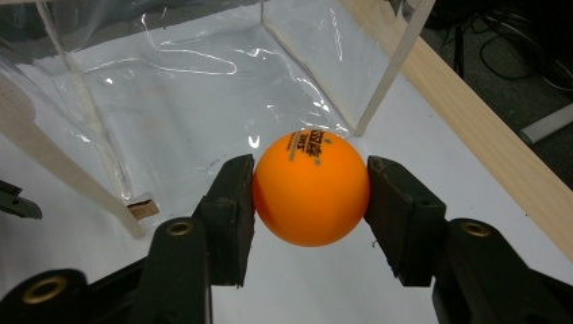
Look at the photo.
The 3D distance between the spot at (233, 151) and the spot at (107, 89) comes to 15.7 centimetres.
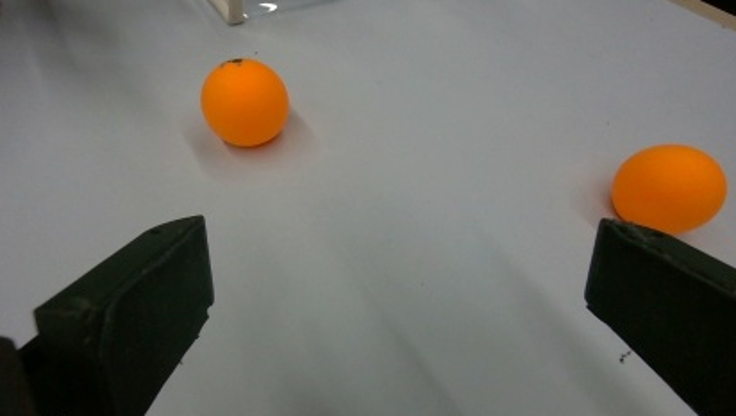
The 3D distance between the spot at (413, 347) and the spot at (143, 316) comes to 10.0 centimetres.
